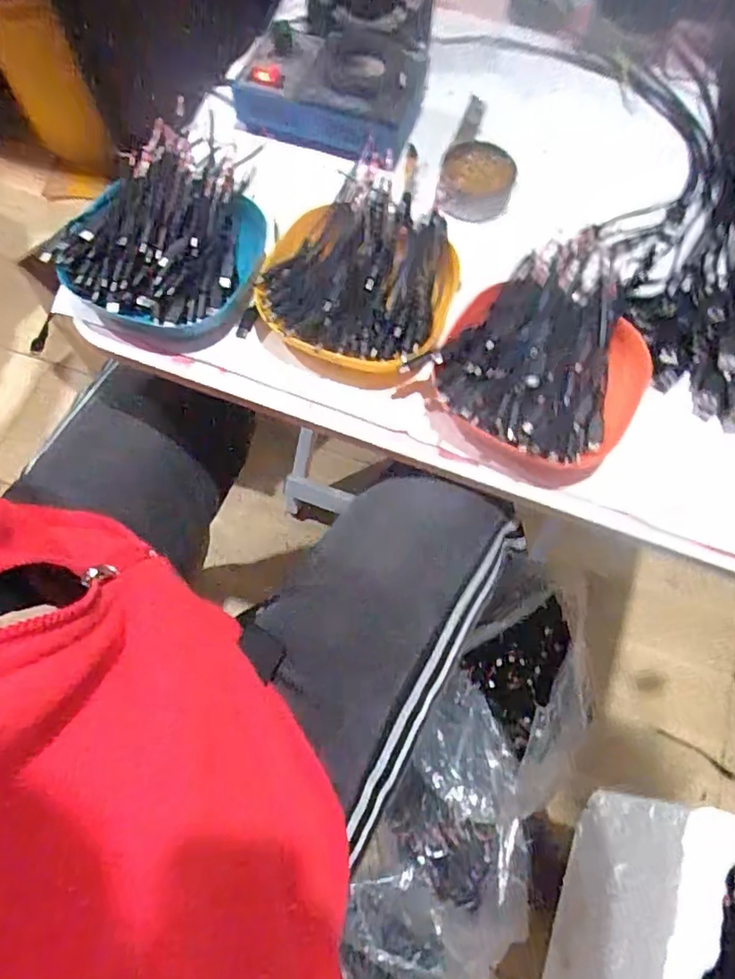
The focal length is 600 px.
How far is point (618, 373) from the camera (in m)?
0.400
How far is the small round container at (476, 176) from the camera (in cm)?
49.8
